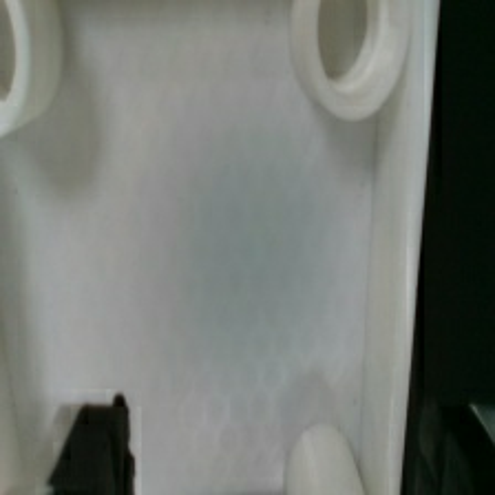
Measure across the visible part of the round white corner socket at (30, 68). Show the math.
True size: about 1.6 cm
Edges: (14, 68), (60, 68)
Size in pixels = 60 - 14 = 46 px
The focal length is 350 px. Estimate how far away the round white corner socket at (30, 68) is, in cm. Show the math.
Distance = focal length * true size / size in pixels = 350 * 1.6 / 46 = 12.2 cm
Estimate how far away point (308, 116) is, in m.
0.14
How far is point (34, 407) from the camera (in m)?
0.15
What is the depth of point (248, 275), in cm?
14.6
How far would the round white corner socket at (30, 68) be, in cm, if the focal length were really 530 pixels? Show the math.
Distance = focal length * true size / size in pixels = 530 * 1.6 / 46 = 18.4 cm
